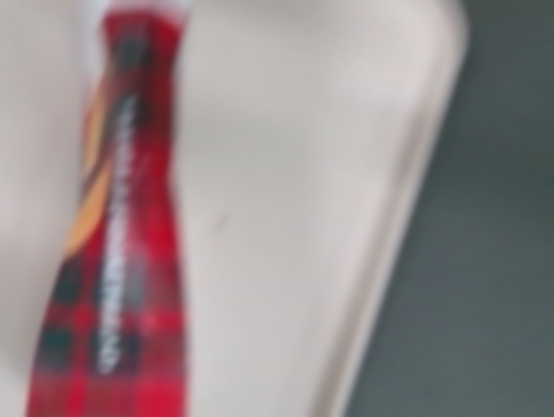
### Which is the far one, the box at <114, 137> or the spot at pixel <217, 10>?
spot at pixel <217, 10>

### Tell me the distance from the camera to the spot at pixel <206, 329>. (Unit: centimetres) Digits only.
29.6

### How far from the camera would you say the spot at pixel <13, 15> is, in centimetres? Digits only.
30.6

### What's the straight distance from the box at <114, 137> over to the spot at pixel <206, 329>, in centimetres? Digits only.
9.1

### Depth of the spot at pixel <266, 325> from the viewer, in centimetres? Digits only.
29.8

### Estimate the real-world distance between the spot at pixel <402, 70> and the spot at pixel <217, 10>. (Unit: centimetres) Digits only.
8.6

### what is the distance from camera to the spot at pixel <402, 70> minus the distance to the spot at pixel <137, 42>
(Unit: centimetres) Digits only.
7.0

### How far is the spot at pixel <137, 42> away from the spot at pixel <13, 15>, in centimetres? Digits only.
8.7

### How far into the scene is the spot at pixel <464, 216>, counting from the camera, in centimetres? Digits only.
31.5

